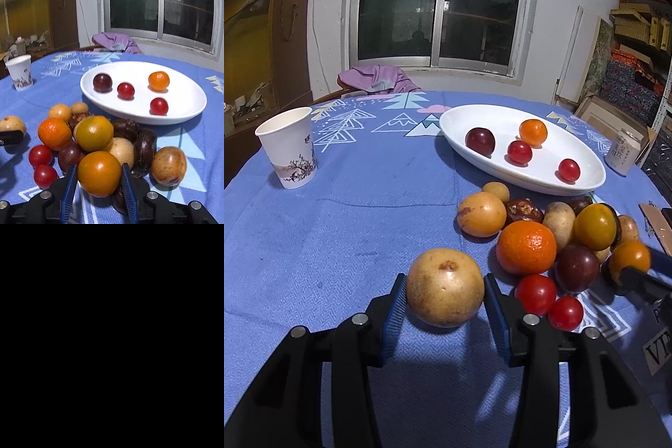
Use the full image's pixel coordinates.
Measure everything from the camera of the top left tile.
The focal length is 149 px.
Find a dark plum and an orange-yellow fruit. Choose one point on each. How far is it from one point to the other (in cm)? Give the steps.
Dark plum: at (102, 82), depth ≈ 27.4 cm
Orange-yellow fruit: at (99, 173), depth ≈ 11.0 cm
Gap across the image ≈ 12.3 cm
Depth gap = 27.4 − 11.0 = 16.4 cm
Total distance = √(gap across the image² + depth gap²) = √(12.3² + 16.4²) = 20.5 cm
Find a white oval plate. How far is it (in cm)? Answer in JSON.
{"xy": [183, 110], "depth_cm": 24.4}
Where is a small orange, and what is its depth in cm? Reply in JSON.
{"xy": [158, 81], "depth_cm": 27.6}
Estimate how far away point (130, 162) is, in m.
0.154
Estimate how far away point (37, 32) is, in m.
1.248
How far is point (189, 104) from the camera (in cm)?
25.2
